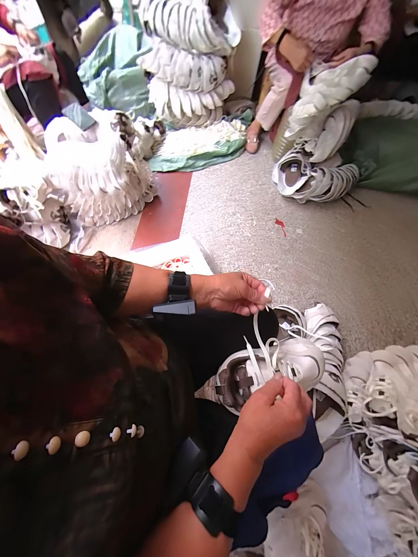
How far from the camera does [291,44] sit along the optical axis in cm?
92.6

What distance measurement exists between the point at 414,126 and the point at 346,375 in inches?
64.06

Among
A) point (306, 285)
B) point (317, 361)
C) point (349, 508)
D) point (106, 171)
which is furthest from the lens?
point (306, 285)

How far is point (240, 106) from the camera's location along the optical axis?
54.84 inches

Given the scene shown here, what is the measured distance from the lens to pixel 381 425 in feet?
1.989

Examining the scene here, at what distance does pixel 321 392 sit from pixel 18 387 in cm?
79.1

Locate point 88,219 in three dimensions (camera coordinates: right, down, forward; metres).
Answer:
(-0.603, -0.296, 1.060)

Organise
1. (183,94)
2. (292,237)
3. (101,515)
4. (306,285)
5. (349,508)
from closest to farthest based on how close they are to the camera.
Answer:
(101,515) < (349,508) < (306,285) < (292,237) < (183,94)

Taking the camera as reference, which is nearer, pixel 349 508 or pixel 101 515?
pixel 101 515

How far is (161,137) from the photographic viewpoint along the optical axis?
1.328 metres

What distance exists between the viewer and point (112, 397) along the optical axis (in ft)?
0.676

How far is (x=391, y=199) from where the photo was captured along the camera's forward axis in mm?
1226

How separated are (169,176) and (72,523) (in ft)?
4.481

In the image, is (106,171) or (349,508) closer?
(349,508)

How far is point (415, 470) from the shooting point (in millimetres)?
489

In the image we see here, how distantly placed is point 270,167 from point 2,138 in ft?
5.207

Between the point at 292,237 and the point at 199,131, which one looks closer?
the point at 292,237

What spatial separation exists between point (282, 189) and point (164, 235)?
728mm

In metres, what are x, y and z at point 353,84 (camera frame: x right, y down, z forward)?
(0.585, -0.784, 0.869)

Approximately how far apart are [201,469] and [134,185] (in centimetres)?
106.4

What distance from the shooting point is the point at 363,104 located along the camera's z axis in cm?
145.8

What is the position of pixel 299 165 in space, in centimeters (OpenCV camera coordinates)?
(49.5, -61.9, 116.6)

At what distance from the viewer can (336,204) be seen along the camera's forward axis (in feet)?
4.039
